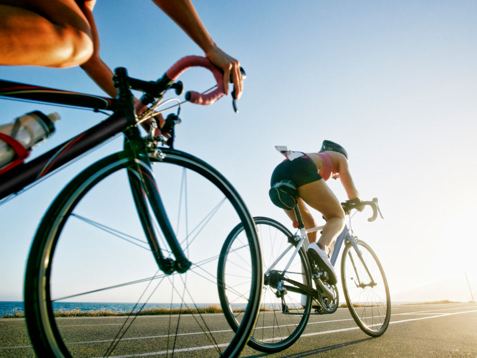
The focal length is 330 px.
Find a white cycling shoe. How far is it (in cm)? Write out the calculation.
Pixel: (322, 261)
Endpoints: (310, 243), (336, 283)
Size in the image = √((336 - 310)² + (283 - 243)²) = 48 px
Real size ≈ 24.7 cm
Depth = focal length × real size / size in the image = 330 × 24.7 / 48 = 169.8 cm
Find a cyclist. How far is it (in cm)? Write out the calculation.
Pixel: (317, 194)
Endpoints: (311, 153), (331, 283)
Size in the image = √((331 - 311)² + (283 - 153)²) = 132 px
Real size ≈ 74.1 cm
Depth = focal length × real size / size in the image = 330 × 74.1 / 132 = 185.2 cm
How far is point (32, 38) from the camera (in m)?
0.720
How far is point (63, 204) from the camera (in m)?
0.742
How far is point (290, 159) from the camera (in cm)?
184.2
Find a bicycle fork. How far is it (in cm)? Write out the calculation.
Pixel: (140, 200)
Endpoints: (128, 142), (173, 271)
Size in the image = √((173 - 128)² + (271 - 142)²) = 137 px
Real size ≈ 37.7 cm
Depth = focal length × real size / size in the image = 330 × 37.7 / 137 = 90.8 cm
